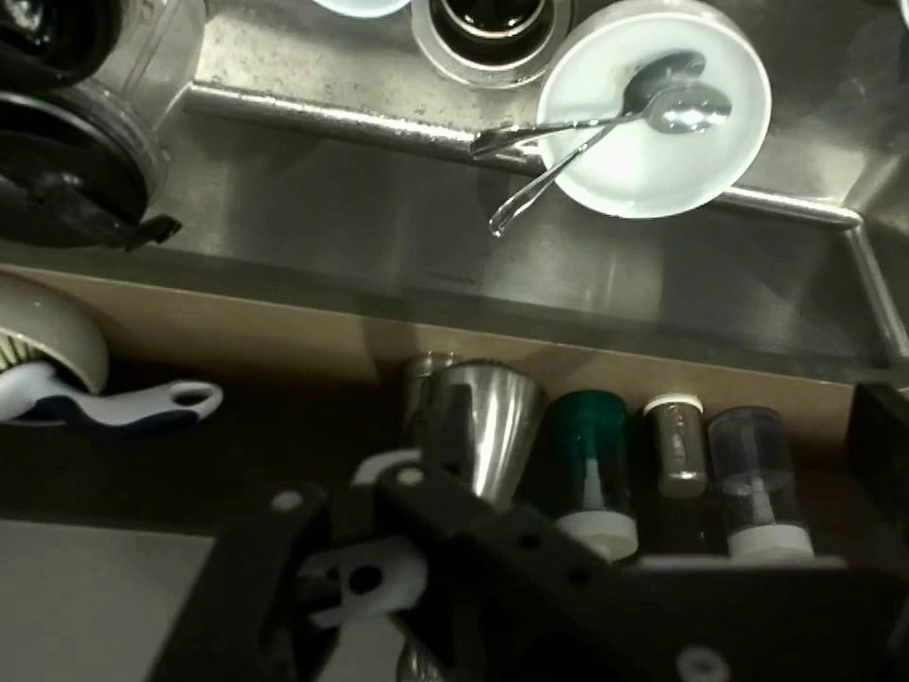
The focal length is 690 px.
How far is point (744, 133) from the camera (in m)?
0.484
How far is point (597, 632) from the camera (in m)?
0.073
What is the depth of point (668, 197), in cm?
51.6
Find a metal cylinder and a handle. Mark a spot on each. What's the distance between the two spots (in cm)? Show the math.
Metal cylinder: at (675, 408), depth ≈ 54.3 cm
Handle: at (524, 197), depth ≈ 52.2 cm
Difference in the image plane ≈ 20.0 cm
Depth difference = 54.3 - 52.2 = 2.1 cm
Distance = √(difference in the image plane² + depth difference²) = √(20.0² + 2.1²) = 20.1 cm
